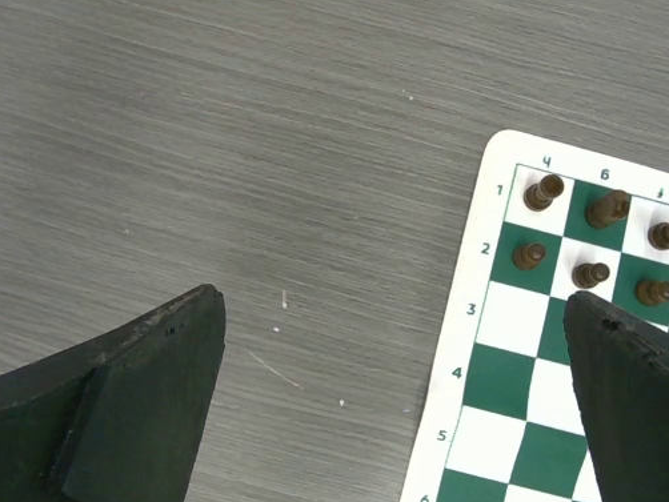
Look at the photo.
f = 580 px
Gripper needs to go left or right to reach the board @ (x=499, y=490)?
right

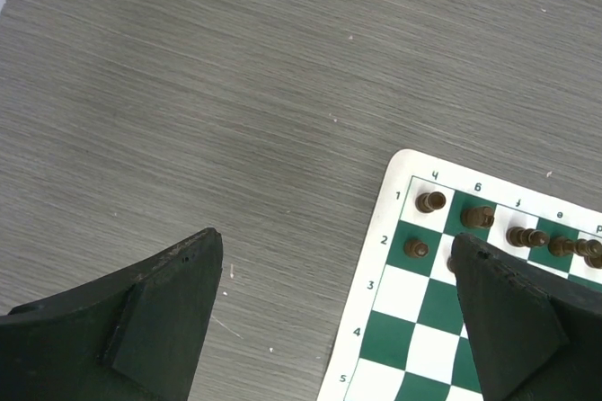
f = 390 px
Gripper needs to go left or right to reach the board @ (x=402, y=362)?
right

